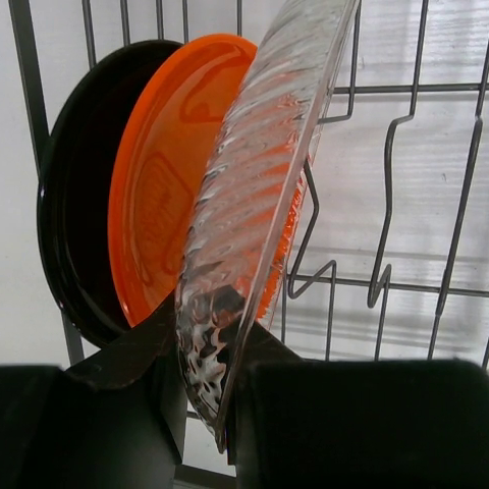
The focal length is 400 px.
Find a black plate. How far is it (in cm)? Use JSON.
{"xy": [79, 153], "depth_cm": 14.7}
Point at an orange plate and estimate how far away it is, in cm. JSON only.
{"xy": [183, 102], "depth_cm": 15.3}
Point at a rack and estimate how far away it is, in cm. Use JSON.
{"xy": [378, 285], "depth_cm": 25.6}
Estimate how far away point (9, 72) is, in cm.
28.3
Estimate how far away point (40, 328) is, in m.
0.358
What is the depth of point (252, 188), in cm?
9.7
